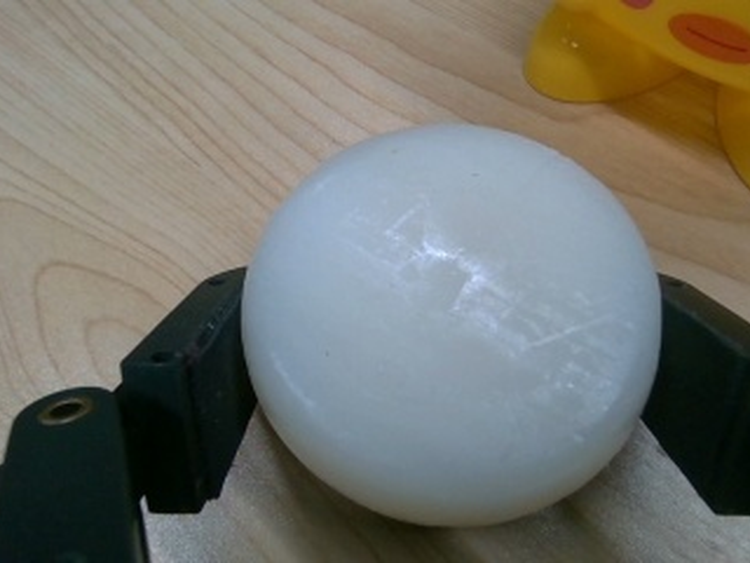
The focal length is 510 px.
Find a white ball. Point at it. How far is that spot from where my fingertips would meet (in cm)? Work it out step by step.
Where the fingertips would meet: pixel (435, 310), depth: about 11.2 cm
White ball: pixel (453, 324), depth: about 6.9 cm
Ahead = object depth - fingertip depth = 6.9 - 11.2 = -4.3 cm
Right of the fingertips: about -0.1 cm
Down from the fingertips: about -0.1 cm
Distance = sqrt(ahead^2 + right^2 + down^2) = sqrt((-4.3)^2 + (-0.1)^2 + (-0.1)^2) = 4.3 cm
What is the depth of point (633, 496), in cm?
9.4
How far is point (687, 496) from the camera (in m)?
0.093
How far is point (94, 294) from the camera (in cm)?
11.7
